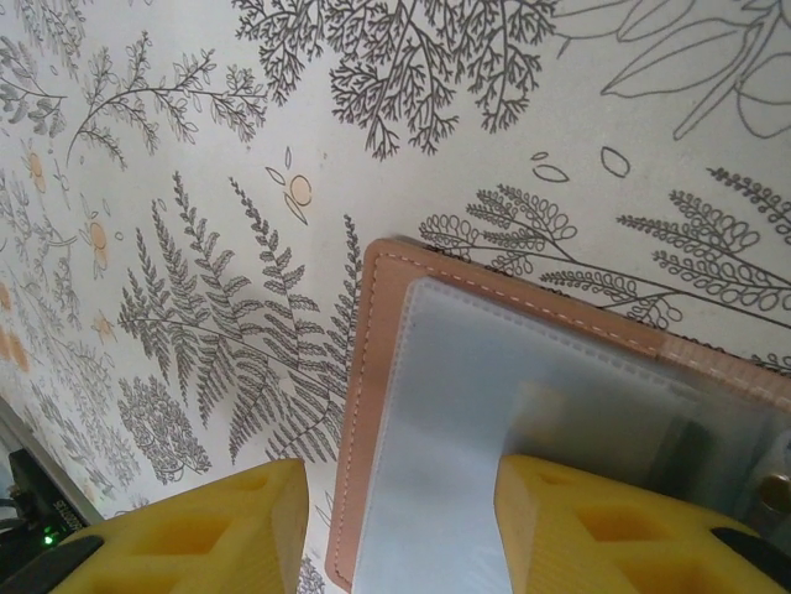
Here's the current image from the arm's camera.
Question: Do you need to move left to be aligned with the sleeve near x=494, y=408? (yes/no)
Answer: no

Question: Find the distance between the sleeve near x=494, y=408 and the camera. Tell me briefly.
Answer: The range from the camera to the sleeve near x=494, y=408 is 94 mm.

